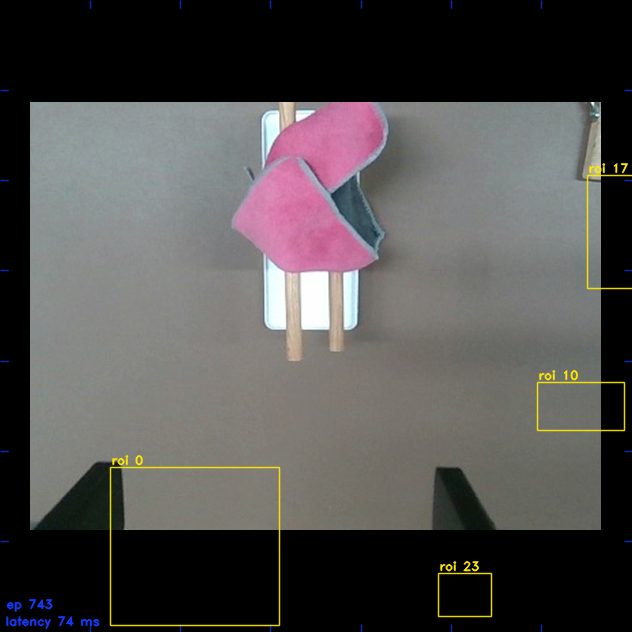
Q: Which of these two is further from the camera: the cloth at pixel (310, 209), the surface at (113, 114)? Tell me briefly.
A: It would be the surface at (113, 114).
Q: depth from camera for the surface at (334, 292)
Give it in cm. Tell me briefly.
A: 50.3 cm from the camera.
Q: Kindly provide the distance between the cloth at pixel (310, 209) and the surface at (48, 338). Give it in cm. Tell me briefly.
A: Just about 37.2 cm.
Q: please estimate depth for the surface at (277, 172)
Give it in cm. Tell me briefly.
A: It's 43.9 cm away.
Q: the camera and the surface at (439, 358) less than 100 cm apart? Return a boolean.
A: True
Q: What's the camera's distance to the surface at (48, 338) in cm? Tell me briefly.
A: Around 62.0 cm.
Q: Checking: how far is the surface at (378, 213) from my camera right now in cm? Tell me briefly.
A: 58.6 cm.
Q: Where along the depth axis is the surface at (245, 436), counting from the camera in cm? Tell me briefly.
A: I'd say 64.2 cm.
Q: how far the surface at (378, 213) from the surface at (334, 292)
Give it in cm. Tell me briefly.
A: Roughly 13.4 cm.
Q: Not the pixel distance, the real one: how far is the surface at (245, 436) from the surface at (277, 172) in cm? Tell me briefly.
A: Somewhere around 33.8 cm.
